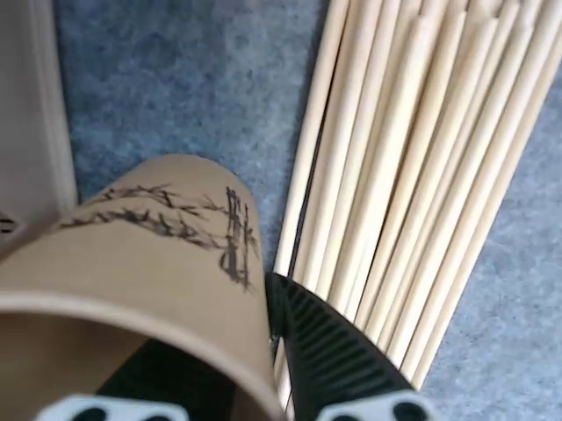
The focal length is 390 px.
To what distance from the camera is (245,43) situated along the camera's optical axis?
124 mm

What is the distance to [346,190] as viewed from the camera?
14.3cm

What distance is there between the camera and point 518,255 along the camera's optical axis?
159 mm

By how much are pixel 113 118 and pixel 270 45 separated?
5.6 cm

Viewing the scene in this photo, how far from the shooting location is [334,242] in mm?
150

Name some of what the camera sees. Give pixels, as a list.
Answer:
- printed paper cup [167,237]

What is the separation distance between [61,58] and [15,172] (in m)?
0.041

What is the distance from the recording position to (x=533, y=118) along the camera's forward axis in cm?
13.8

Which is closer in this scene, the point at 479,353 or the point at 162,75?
the point at 162,75

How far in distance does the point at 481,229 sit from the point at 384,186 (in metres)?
0.044

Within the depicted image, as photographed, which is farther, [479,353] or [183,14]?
[479,353]

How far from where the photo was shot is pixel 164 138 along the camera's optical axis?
0.133 meters

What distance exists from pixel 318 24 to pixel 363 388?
0.339ft

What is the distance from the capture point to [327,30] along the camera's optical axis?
0.404 ft

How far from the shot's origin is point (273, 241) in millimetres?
150

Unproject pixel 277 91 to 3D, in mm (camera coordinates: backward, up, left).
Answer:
(-130, 39, 5)

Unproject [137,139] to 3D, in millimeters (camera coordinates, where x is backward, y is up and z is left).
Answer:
(-133, 24, 51)
